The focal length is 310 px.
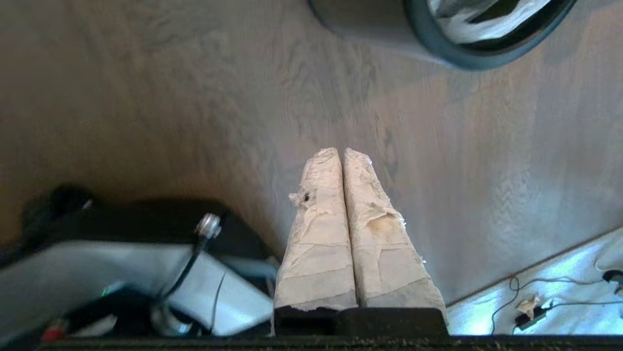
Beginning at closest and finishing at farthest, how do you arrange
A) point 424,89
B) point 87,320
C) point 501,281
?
point 87,320
point 424,89
point 501,281

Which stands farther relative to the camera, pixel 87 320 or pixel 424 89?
pixel 424 89

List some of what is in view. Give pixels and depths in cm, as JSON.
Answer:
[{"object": "white trash bag", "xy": [486, 28], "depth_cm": 30.1}, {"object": "bin", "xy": [362, 19], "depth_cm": 40.5}]

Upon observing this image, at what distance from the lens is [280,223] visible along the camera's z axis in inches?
30.96

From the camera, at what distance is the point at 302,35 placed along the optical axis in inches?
23.41

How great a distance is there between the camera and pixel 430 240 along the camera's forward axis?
97.7 centimetres

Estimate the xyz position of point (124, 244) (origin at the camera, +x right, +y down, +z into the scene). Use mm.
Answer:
(-250, 90, 415)

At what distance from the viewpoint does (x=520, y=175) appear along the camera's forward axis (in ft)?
3.084

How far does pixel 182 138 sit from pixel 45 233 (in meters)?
0.281

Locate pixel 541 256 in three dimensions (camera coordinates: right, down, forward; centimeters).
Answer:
(88.4, 30.9, 120.7)

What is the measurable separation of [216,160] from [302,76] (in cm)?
25.2

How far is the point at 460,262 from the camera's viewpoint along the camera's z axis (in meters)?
1.077

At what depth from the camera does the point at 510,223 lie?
1038 millimetres

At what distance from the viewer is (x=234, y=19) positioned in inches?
21.68

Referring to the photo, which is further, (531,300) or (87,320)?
(531,300)

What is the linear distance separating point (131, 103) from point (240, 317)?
0.429 meters

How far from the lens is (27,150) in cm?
56.2

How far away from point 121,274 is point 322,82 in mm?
485
